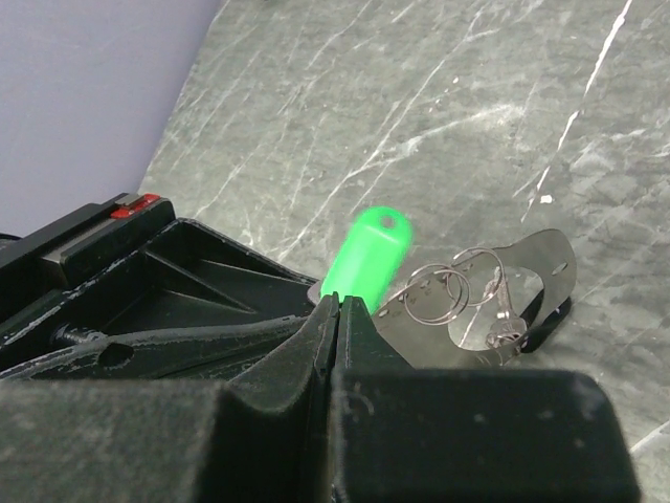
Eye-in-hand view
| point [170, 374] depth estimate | 15 cm |
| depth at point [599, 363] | 26 cm |
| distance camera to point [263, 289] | 17 cm |
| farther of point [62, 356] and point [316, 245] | Point [316, 245] |
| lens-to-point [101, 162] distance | 61 cm |
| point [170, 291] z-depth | 17 cm |
